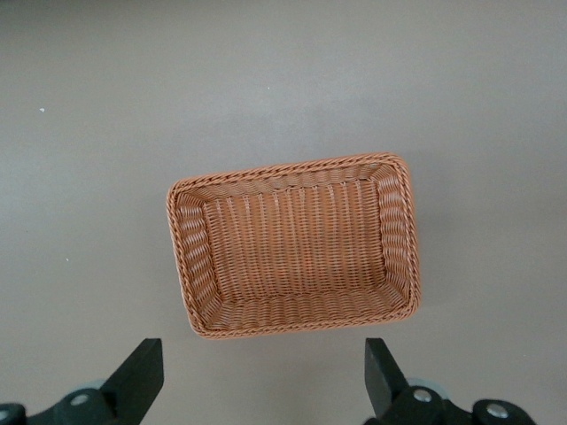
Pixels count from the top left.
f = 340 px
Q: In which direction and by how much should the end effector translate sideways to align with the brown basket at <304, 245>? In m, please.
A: 0.038 m right
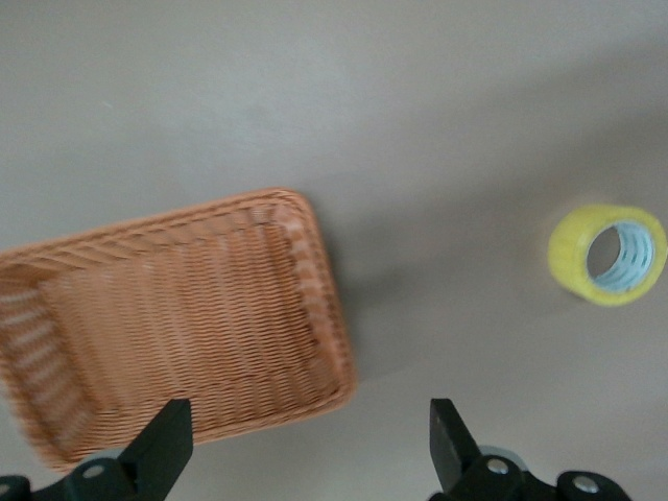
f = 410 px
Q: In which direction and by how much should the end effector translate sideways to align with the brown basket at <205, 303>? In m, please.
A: 0.139 m left
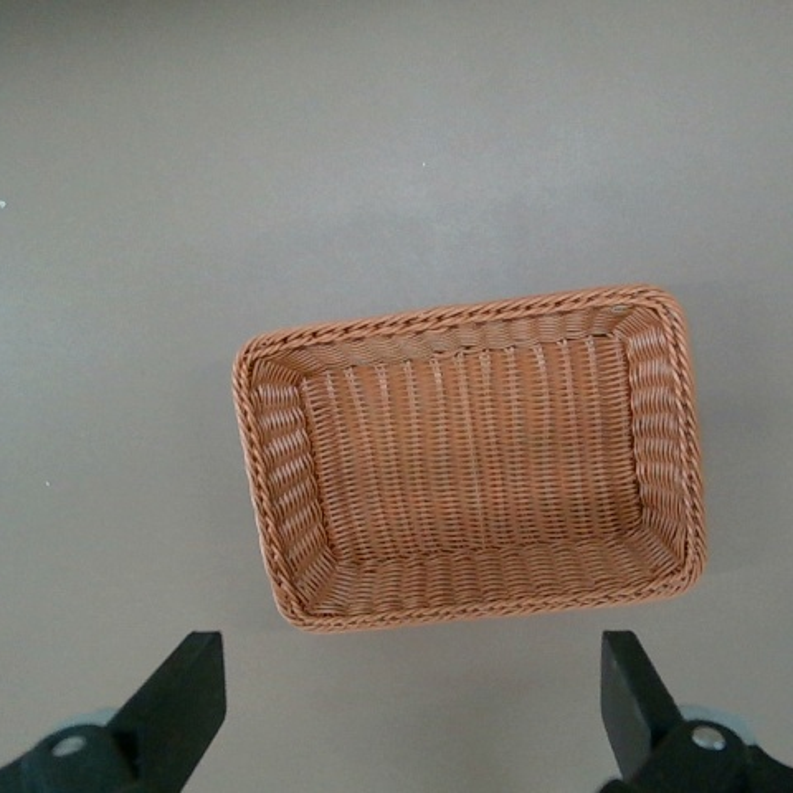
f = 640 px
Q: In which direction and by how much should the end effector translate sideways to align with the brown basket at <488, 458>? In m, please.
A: 0.038 m right
